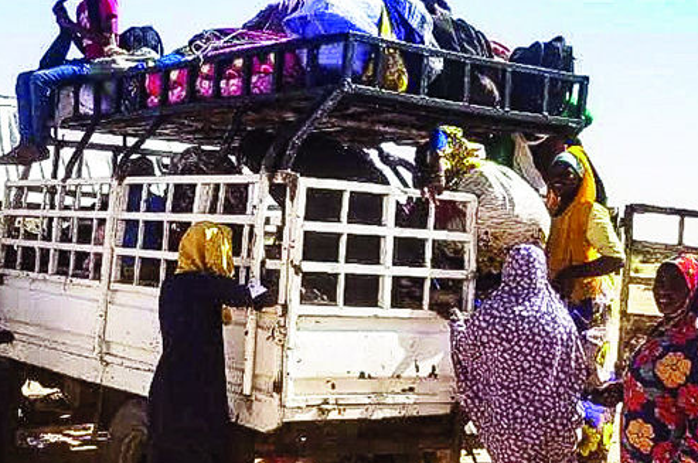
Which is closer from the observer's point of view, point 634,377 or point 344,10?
point 634,377

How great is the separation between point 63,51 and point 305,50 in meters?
3.09

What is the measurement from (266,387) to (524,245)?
1.39 m

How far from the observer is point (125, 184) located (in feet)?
22.2

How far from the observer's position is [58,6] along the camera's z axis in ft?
26.6

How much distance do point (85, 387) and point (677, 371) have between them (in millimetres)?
4095

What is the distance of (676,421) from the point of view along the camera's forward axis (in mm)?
4563

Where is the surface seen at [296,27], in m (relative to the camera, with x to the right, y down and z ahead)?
(-0.27, -1.07, 5.99)

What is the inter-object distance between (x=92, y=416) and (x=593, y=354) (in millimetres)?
3501

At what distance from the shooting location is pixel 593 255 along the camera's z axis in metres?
6.03

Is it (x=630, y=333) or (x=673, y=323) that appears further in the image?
(x=630, y=333)

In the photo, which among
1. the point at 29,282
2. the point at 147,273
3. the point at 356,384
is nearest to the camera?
the point at 356,384

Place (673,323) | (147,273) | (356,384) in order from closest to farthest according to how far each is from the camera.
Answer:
(673,323)
(356,384)
(147,273)

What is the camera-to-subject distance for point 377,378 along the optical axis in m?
5.55

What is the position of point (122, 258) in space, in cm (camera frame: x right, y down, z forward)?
(-134, 16, 673)

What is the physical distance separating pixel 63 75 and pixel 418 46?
2.93 meters

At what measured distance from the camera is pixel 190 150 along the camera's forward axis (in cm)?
745

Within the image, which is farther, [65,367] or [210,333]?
[65,367]

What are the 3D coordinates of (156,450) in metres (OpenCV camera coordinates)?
(-0.90, 1.03, 5.32)

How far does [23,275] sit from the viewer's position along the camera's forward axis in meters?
7.99

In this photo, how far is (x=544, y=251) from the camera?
6067 mm

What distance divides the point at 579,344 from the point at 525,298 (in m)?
0.35

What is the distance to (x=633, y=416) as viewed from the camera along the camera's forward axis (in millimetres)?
4726
